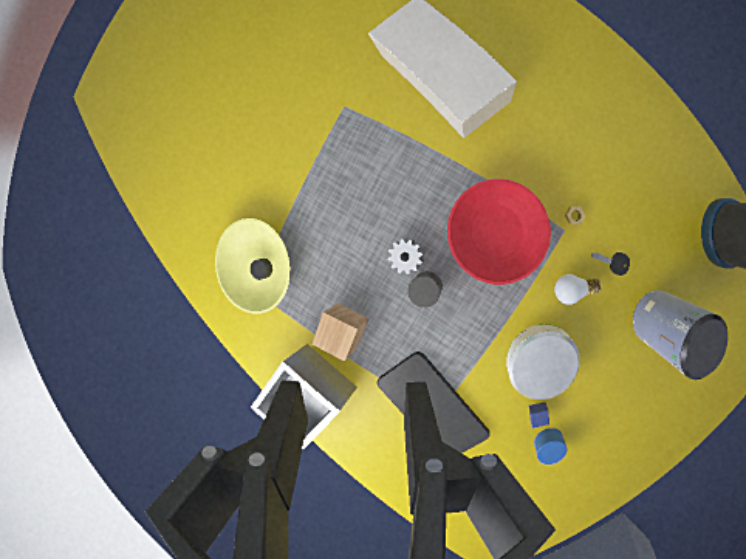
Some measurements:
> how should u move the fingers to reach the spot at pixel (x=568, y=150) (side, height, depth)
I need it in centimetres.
Right by 22.2 cm, then up by 9.0 cm, then forward by 25.8 cm
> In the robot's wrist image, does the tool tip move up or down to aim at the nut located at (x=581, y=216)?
Up
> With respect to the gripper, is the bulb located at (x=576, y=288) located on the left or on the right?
Right
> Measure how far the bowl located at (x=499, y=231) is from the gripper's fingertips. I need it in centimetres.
28.7 cm
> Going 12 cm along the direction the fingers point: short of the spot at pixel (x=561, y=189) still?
Yes
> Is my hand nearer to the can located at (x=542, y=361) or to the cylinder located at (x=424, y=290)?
The cylinder
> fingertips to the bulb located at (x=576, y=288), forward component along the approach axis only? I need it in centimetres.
18.8 cm
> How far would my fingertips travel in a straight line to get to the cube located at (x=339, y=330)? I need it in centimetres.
25.9 cm
